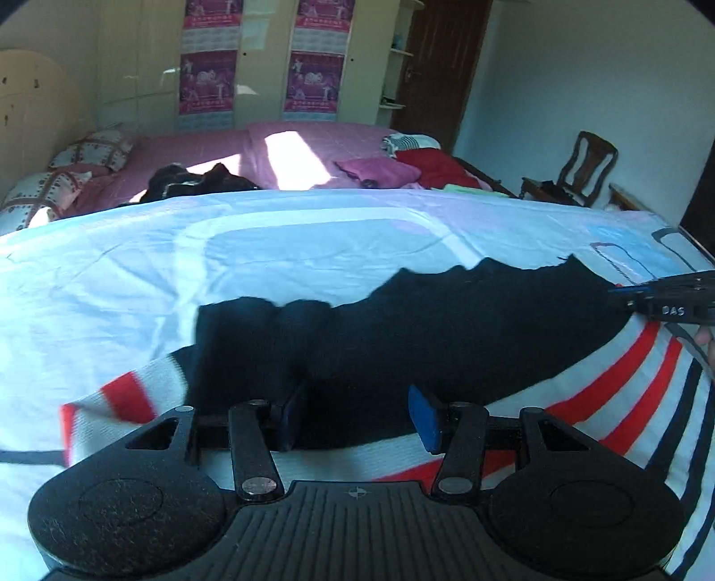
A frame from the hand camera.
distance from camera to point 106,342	16.5 centimeters
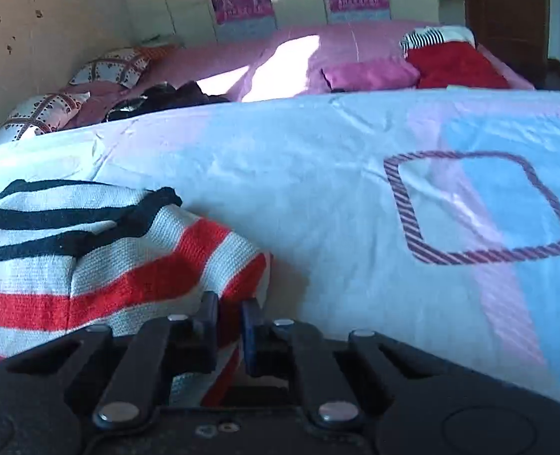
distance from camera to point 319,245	20.6 centimeters
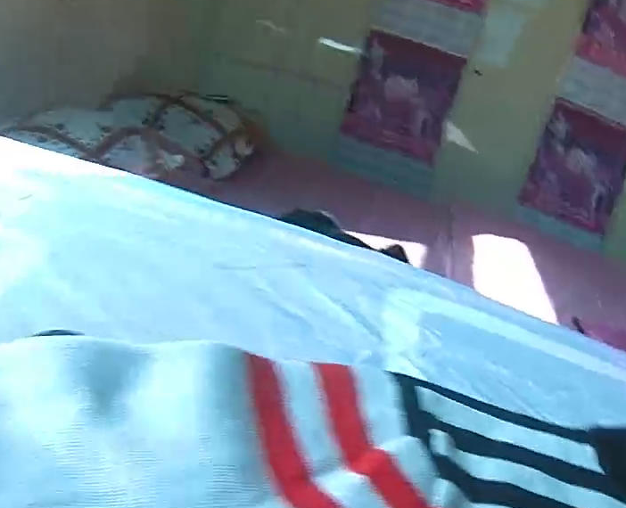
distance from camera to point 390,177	267.0 centimeters
